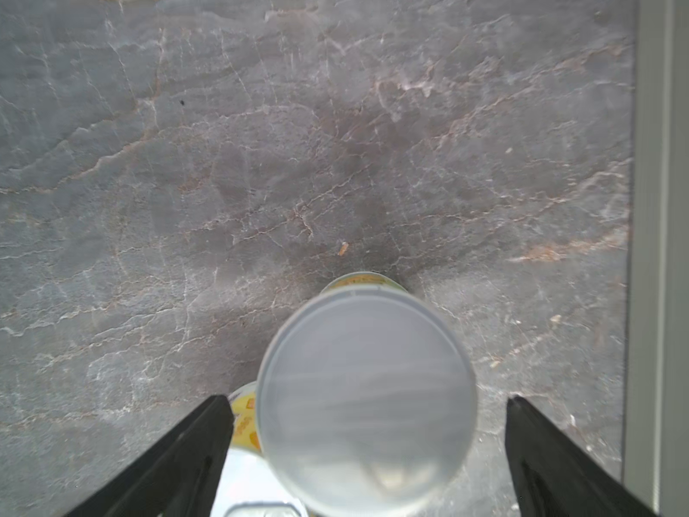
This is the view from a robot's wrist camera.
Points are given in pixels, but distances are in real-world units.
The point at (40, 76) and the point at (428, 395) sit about 28.1 centimeters from each other.
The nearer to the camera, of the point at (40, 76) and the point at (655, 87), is the point at (655, 87).
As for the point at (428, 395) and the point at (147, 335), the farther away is the point at (147, 335).
